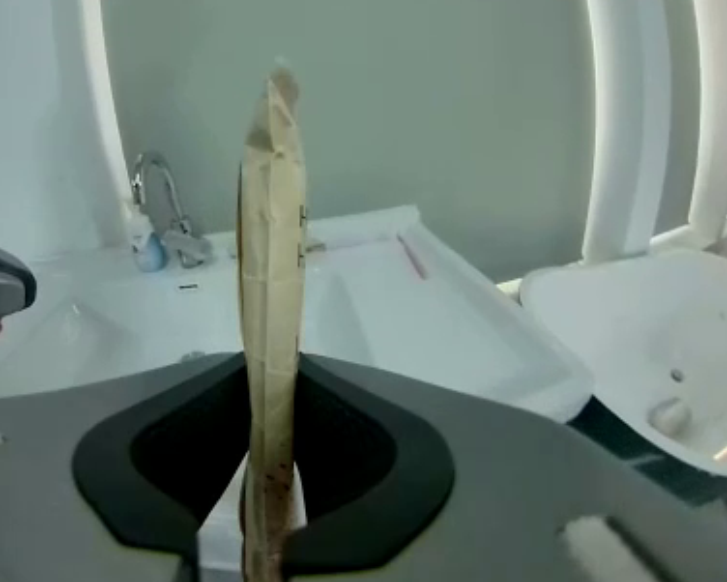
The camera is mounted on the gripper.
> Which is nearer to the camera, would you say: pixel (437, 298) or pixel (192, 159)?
pixel (437, 298)
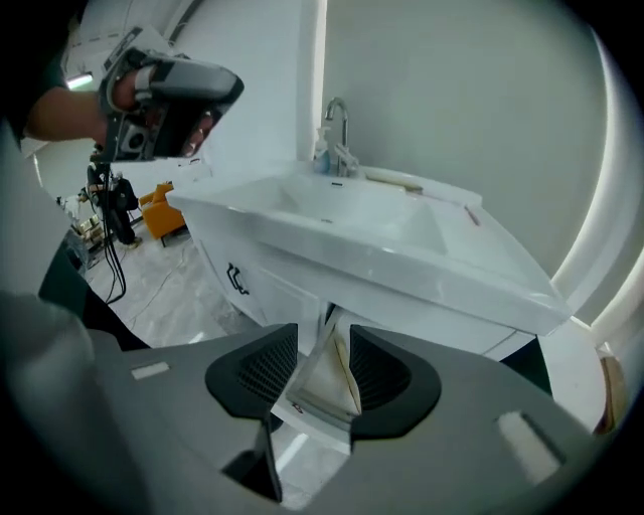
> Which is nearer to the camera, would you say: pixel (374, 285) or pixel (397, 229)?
pixel (374, 285)
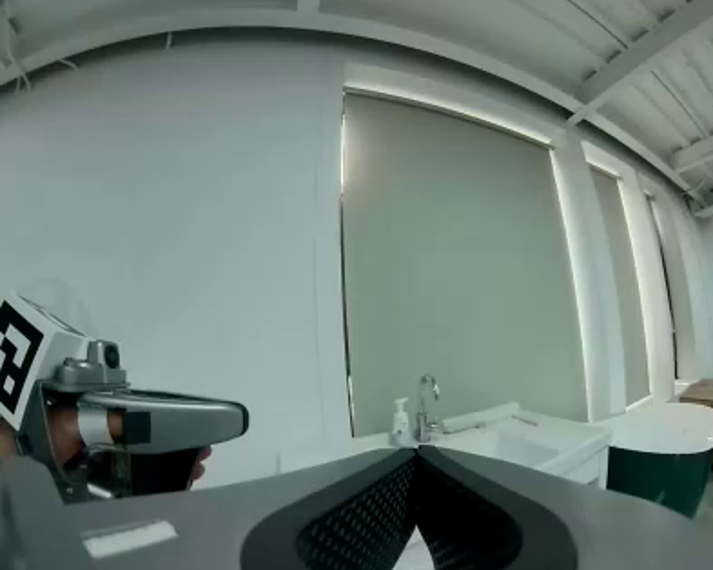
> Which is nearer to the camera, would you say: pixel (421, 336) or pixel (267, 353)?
pixel (267, 353)
